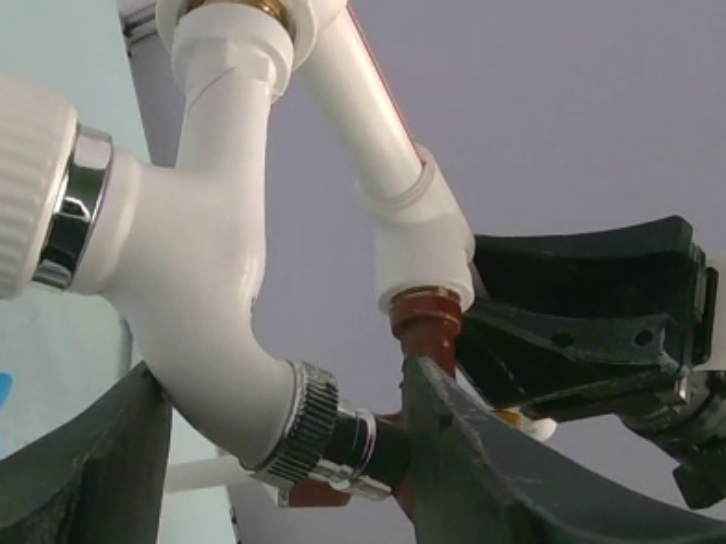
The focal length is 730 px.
Input: Say whether point (626, 161) is located less than 2 meters from the camera that shot this. (Y/N)
Output: Y.
Input: the camera and point (438, 333) more than 0.4 meters apart? (Y/N)
Output: N.
Input: Is distance camera to point (641, 509) smaller than 0.11 meters? (Y/N)
Output: Y.
Input: If I'm looking through this camera, how far away is point (84, 535) in m?
Output: 0.079 meters.
